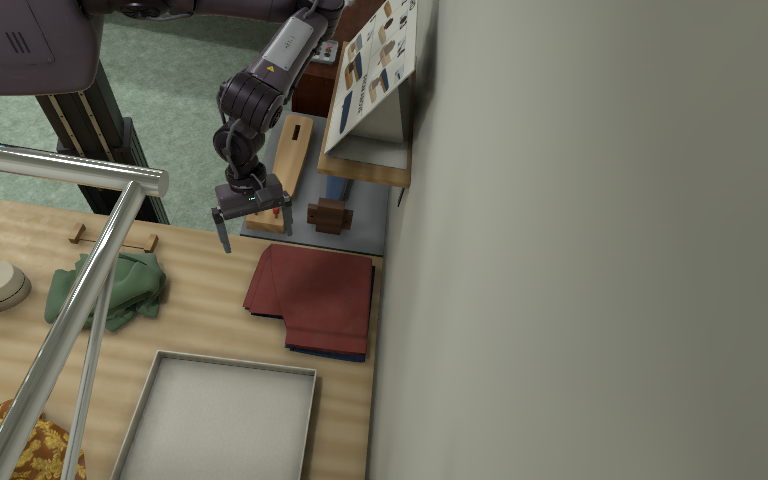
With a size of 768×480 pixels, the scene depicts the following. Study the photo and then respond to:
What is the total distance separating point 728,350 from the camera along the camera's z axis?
0.166 metres

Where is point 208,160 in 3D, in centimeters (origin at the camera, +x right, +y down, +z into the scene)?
(-90.9, -41.2, 234.6)

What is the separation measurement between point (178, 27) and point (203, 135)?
0.991m

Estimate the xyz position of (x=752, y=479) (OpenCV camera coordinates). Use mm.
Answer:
(122, 79, 150)

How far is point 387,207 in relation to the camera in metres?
1.374

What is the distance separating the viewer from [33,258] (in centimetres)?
109.4

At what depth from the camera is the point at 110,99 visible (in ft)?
3.576

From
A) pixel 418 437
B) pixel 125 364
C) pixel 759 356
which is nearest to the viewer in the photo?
pixel 759 356

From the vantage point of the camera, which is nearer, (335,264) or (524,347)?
(524,347)

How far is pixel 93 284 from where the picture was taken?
1.128 ft

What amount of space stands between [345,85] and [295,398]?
75.4cm

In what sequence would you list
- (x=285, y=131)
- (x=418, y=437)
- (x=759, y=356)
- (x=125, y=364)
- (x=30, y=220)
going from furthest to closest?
(x=285, y=131), (x=30, y=220), (x=125, y=364), (x=418, y=437), (x=759, y=356)

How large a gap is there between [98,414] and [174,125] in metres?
1.872

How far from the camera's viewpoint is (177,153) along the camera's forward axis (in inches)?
91.97

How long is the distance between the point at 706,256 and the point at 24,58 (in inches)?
36.78

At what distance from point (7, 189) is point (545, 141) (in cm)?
250.6

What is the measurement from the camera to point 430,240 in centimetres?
72.2

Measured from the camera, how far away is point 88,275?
0.344 m

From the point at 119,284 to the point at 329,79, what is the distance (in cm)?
88.6

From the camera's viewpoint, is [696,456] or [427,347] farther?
[427,347]

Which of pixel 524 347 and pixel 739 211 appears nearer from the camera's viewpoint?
pixel 739 211

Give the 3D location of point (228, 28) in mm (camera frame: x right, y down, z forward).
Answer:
(-1026, -1395, 2987)

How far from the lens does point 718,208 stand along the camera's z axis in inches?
7.09
